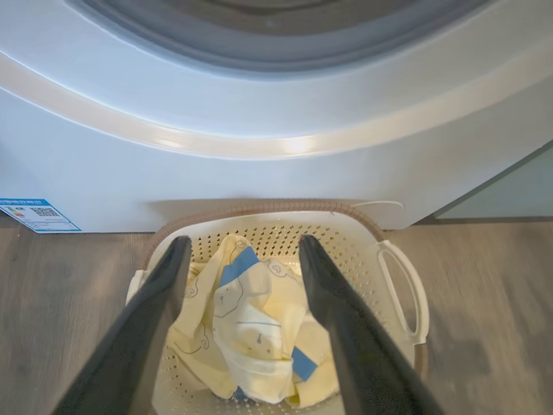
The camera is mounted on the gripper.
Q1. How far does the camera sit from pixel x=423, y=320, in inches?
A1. 11.7

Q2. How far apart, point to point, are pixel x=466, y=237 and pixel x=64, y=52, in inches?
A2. 25.3

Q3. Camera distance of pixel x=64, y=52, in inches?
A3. 6.0

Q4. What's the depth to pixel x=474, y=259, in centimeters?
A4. 53.5

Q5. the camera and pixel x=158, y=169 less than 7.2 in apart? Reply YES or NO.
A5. NO

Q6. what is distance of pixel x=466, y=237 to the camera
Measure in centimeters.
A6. 55.3

